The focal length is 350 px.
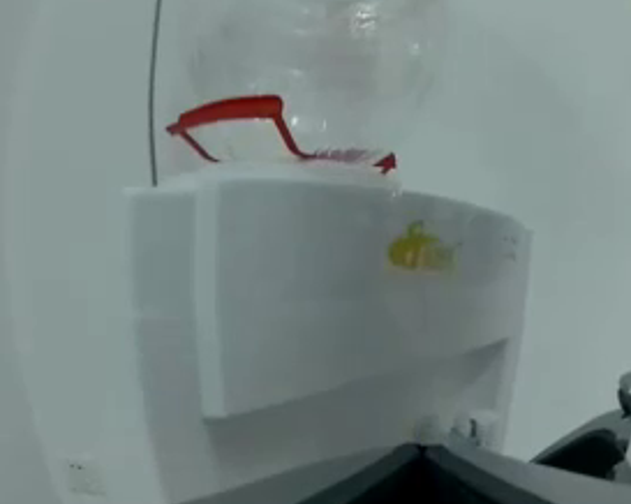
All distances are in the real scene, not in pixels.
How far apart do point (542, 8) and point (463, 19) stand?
17.7 cm

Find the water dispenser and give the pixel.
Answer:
(331, 320)

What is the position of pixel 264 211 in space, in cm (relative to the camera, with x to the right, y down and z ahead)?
(-2.1, -1.7, 14.7)

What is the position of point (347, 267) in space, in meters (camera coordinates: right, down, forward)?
(0.015, 0.007, 0.170)

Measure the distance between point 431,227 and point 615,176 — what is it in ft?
2.005

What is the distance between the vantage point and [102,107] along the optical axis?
49.4 centimetres

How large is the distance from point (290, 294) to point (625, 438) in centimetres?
21.1

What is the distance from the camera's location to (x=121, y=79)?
0.491 m

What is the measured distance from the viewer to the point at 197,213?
136 millimetres

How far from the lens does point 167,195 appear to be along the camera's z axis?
5.16 inches

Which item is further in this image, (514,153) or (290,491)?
(514,153)

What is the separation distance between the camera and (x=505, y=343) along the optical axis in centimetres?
25.9

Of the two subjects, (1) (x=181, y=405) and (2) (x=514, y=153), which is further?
(2) (x=514, y=153)

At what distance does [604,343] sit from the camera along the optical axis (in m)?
0.538

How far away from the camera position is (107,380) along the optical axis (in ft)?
1.716

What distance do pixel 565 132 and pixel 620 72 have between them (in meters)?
0.222

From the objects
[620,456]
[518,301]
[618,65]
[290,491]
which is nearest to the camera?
[290,491]

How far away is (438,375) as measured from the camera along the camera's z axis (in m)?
0.242
